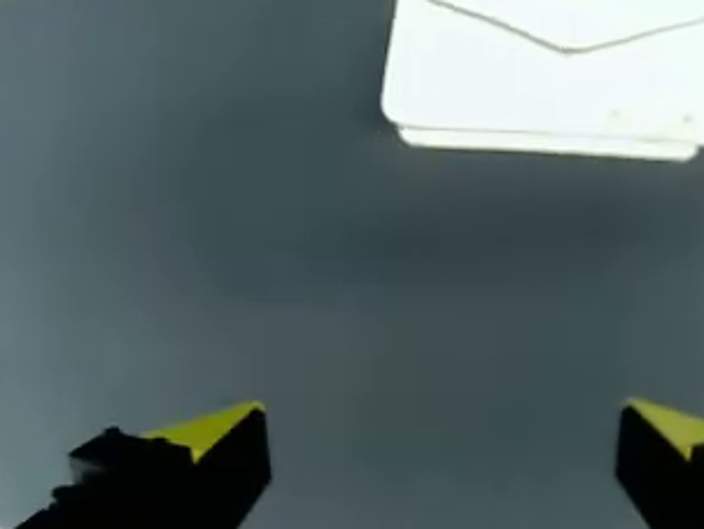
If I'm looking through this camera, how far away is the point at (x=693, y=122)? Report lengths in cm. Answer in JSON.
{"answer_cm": 21.2}
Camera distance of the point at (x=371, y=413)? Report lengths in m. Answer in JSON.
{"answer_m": 0.342}
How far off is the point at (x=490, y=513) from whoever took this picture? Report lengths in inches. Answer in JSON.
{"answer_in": 12.9}
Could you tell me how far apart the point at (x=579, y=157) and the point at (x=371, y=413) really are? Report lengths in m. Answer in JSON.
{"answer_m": 0.225}
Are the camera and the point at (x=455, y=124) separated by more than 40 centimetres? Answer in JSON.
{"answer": false}
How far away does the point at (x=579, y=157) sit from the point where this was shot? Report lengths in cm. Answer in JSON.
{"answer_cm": 28.6}
